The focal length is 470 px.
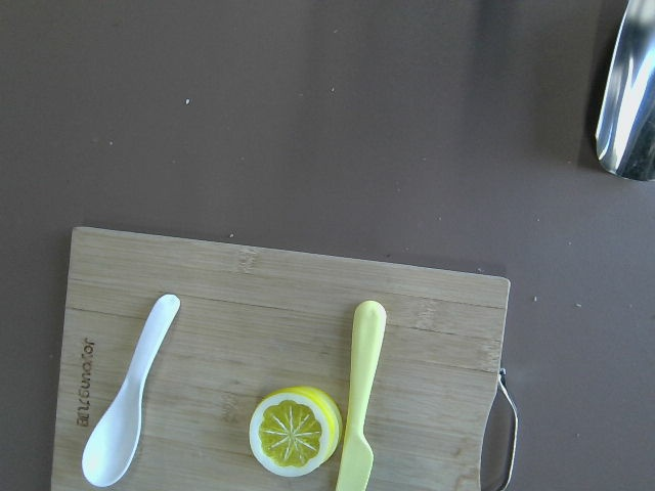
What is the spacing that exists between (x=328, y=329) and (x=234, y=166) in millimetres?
143

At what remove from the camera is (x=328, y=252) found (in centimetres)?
35.3

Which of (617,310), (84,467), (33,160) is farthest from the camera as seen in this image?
(33,160)

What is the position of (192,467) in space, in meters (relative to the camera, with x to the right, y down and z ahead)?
(-0.102, 0.168, 0.354)

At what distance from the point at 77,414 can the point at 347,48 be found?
34.7cm

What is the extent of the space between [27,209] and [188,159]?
0.482 feet

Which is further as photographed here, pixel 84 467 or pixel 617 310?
pixel 84 467

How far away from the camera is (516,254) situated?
1.095ft

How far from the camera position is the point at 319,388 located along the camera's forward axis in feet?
1.111

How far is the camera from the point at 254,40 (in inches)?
14.08

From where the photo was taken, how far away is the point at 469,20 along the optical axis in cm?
33.4

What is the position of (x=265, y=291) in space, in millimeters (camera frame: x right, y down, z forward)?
(-46, 34, 344)

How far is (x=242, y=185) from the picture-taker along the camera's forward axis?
362 millimetres

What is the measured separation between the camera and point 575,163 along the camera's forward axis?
0.326 meters

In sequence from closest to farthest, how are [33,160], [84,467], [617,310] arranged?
[617,310] < [84,467] < [33,160]

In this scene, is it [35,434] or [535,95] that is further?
[35,434]

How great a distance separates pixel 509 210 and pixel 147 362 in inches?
10.99

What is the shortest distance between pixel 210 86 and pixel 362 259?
177 millimetres

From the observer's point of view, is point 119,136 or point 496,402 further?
point 119,136

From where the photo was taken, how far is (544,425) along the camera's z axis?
333 millimetres

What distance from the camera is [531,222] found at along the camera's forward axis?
332 mm

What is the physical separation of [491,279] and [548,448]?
0.422 ft

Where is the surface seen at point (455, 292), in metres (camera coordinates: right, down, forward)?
(0.087, 0.033, 0.325)
